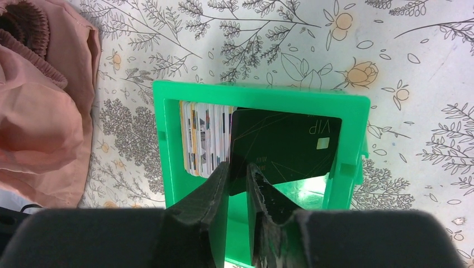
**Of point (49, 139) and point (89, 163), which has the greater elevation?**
point (49, 139)

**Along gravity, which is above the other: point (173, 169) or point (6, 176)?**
point (173, 169)

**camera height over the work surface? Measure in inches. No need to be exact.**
8

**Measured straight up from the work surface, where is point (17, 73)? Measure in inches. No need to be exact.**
3

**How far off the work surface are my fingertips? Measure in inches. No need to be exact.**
3

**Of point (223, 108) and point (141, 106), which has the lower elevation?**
point (141, 106)

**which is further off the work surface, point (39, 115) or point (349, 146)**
point (349, 146)

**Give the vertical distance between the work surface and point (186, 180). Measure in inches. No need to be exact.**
3

